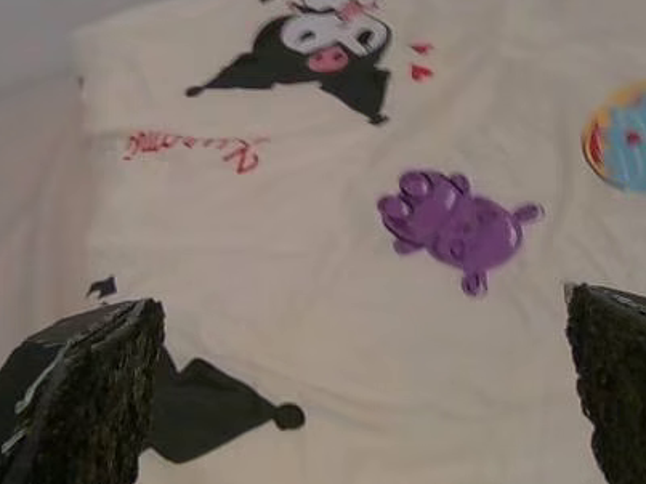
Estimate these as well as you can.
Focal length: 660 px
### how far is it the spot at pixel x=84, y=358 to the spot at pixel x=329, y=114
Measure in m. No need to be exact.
0.53

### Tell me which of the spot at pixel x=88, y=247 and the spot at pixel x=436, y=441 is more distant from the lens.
spot at pixel x=88, y=247

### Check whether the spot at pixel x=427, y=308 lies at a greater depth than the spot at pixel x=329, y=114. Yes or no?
no

